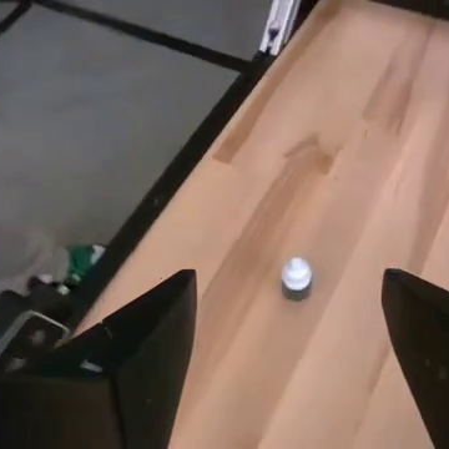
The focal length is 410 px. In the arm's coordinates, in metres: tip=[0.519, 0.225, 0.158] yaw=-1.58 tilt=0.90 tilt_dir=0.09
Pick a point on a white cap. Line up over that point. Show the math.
White cap: at (296, 273)
Going straight down, the gripper lands at: (309, 387)
Gap right in the image ≈ -0.005 m
Gap up in the image ≈ 0.057 m
Image right, in the arm's axes = (cos(yaw), sin(yaw)) = (cos(-1.58), sin(-1.58)) = (-0.009, -1.000)
Image up, in the arm's axes = (-sin(yaw), cos(yaw)) = (1.000, -0.009)
Move = gap right × image right + gap up × image up = -0.005 × (-0.009, -1.000) + 0.057 × (1.000, -0.009) = (0.057, 0.004) m
New position = tip + move = (0.519, 0.225) + (0.057, 0.004) = (0.576, 0.229) m
Length of the move = √(0.057² + 0.004²) = 0.057 m
Lined up to begin with (within 0.02 m)? 0.057 ≥ 0.02, so no
